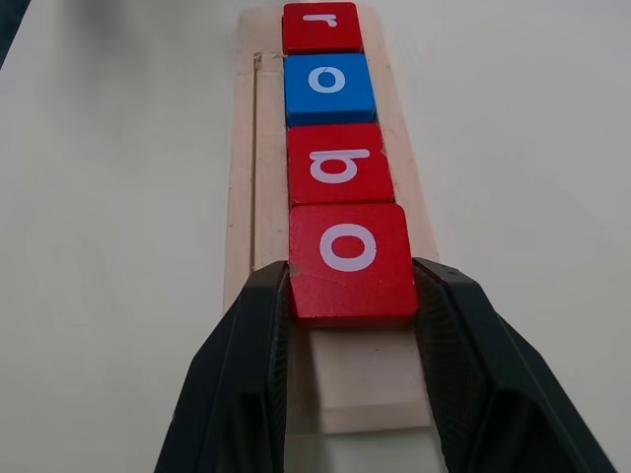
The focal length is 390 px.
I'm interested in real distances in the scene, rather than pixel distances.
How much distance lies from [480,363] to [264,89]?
0.117 meters

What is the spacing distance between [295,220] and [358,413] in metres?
0.049

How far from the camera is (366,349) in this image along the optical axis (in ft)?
0.299

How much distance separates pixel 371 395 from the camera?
9.0 centimetres

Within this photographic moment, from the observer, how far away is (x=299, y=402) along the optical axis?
0.292 feet

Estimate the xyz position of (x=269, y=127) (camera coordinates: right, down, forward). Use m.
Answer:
(-0.014, -0.037, 0.132)

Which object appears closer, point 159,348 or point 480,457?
point 480,457

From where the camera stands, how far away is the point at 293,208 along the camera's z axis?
0.103 metres

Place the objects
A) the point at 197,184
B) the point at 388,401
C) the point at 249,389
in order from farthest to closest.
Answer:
the point at 197,184 > the point at 388,401 > the point at 249,389

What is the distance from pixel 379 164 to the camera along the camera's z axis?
11.9 centimetres

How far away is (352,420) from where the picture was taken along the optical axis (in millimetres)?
91

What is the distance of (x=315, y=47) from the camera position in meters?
0.144

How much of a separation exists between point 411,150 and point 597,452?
0.325ft

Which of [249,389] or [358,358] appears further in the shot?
[358,358]

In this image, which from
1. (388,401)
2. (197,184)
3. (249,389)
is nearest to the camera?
(249,389)

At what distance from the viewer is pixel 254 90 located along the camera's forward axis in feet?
0.469

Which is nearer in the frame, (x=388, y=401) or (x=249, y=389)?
(x=249, y=389)

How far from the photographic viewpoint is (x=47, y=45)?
0.173 meters

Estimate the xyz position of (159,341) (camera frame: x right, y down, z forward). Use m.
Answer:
(-0.043, 0.030, 0.109)

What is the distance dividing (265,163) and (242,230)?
24 mm

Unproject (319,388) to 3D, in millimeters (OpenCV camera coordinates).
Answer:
(2, 35, 90)

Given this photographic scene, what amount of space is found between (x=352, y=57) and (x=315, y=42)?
0.016 meters

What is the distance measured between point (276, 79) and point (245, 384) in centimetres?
11.6
